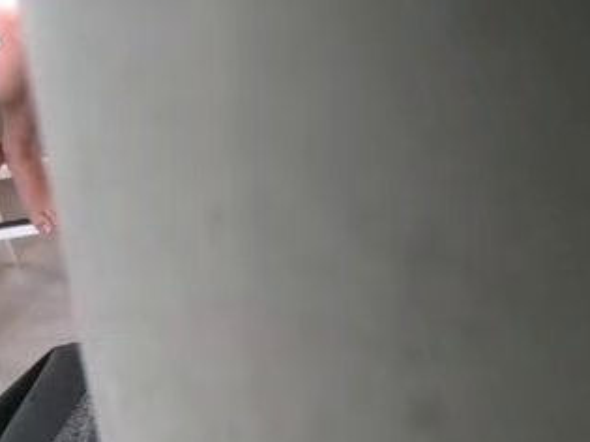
What distance is the point at (180, 197) from the camera at? No need to be exact. Roughly 5cm.
What distance is the point at (184, 49) from the camera at? No need to be exact. Roughly 5cm.
What distance is the point at (353, 296) from the camera at? No need to be exact. Roughly 5cm.
What distance is the point at (476, 354) from the camera at? No need to be exact. Roughly 5cm.
What distance is the point at (493, 133) from the camera at? No need to be exact. Roughly 4cm.
What distance is the point at (555, 332) from the camera at? No need to be exact. Roughly 5cm.
What's the distance from my viewpoint to the point at (313, 8)? No need to be exact. Approximately 4cm.
Measure the point at (180, 197) to the point at (493, 133), straight line. No need to be exact. I'd say 2cm.
